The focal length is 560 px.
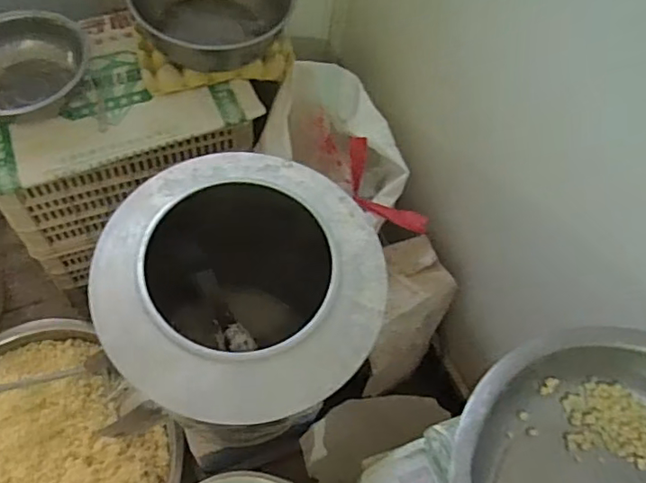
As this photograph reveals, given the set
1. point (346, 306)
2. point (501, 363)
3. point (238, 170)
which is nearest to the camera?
point (501, 363)

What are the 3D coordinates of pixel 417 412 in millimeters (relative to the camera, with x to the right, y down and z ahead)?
(178, 333, 1145)

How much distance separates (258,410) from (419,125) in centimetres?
66.7

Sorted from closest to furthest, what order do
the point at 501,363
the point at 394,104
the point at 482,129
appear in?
1. the point at 501,363
2. the point at 482,129
3. the point at 394,104

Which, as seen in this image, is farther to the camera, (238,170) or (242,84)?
(242,84)

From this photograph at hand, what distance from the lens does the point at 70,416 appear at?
1.128 metres

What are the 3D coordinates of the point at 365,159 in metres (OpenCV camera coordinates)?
(0.070, -0.146, 1.015)

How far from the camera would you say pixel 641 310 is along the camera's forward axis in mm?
796

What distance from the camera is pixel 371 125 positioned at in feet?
3.332

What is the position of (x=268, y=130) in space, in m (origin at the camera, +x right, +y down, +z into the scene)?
(-0.099, -0.197, 0.991)

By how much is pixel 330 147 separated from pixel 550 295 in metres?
0.440

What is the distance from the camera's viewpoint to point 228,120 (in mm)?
982

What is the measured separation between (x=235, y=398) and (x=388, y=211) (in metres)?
0.476

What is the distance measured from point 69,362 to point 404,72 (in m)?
0.902

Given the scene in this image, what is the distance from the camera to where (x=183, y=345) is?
1.988 ft

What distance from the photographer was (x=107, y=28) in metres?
1.040

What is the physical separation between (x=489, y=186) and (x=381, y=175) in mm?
183

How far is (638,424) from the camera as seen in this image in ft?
2.153

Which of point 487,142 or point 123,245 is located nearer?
point 123,245

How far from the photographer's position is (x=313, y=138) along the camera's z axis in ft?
3.256

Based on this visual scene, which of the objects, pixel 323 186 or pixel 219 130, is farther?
pixel 219 130

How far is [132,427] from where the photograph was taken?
2.997 ft

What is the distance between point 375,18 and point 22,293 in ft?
3.384
